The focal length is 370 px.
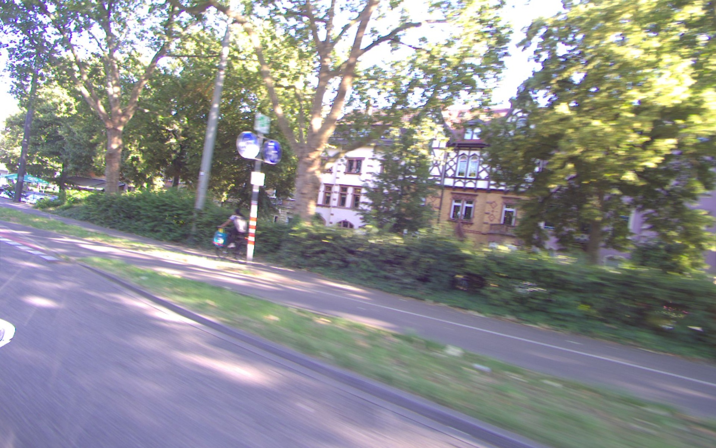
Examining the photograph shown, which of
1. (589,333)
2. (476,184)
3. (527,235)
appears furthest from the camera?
(476,184)

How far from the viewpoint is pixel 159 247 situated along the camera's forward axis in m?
12.6

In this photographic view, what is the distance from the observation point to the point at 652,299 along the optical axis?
6857 mm

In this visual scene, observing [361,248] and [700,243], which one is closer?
[361,248]

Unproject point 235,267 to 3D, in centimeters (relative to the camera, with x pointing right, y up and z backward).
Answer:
(-326, -84, -969)

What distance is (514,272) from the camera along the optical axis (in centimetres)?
804

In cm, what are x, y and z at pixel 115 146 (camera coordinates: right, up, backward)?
(-1226, 420, -1848)

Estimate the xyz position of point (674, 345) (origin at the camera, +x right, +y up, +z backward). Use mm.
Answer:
(5688, -1941, -6654)

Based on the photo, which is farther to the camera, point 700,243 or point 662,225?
point 662,225

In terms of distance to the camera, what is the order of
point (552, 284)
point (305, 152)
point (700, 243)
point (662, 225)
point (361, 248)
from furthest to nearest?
point (662, 225), point (700, 243), point (305, 152), point (361, 248), point (552, 284)

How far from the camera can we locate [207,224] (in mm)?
13754

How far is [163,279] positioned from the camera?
7242 millimetres

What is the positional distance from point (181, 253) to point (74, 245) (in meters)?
2.93

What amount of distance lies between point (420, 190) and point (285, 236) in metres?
14.6

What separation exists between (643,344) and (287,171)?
2628 cm

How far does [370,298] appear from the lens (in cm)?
819

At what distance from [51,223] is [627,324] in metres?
19.6

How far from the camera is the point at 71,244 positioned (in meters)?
10.8

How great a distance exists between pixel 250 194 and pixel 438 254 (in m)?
19.9

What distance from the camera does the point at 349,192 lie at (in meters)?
39.4

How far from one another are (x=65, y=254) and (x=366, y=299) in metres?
7.61

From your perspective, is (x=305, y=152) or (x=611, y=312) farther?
(x=305, y=152)

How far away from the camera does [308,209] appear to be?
39.0 ft
